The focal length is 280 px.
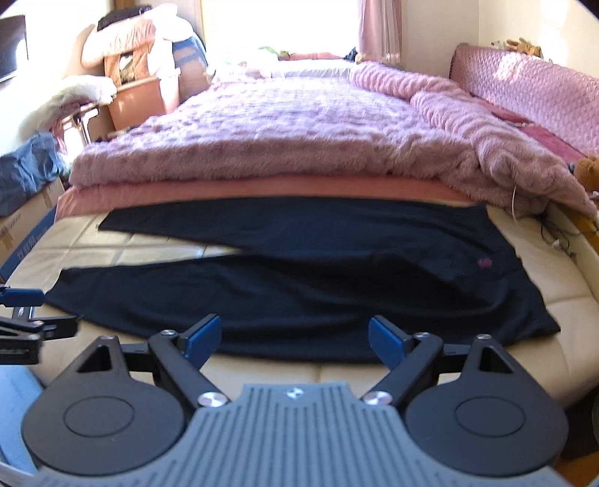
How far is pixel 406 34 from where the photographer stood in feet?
5.292

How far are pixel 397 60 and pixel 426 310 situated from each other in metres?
2.194

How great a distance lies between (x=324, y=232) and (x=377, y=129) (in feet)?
1.260

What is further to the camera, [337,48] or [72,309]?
[337,48]

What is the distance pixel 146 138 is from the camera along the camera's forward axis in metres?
0.710

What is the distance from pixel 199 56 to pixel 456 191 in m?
2.168

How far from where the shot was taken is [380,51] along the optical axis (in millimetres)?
1728

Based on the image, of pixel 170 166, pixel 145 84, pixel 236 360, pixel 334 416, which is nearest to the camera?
pixel 334 416

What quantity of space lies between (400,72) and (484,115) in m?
0.964

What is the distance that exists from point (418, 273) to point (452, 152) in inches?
14.45

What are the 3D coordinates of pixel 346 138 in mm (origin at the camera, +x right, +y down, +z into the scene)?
(100, -256, 592)

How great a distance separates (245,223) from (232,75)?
76.52 inches

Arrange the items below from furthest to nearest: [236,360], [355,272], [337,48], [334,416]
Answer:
[337,48]
[355,272]
[236,360]
[334,416]

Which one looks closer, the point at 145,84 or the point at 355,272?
the point at 355,272

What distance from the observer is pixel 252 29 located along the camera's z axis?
1.854 meters

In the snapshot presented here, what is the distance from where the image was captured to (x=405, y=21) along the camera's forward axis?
5.043ft

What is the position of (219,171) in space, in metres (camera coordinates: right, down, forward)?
(-0.186, -0.181, 0.601)

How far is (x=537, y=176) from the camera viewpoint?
40.0 centimetres

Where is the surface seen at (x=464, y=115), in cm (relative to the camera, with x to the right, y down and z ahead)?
(45.0, -37.5, 61.3)

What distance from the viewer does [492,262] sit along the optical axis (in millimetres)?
390

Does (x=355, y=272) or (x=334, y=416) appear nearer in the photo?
(x=334, y=416)

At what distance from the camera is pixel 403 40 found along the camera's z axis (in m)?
1.650

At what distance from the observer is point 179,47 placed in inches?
63.40
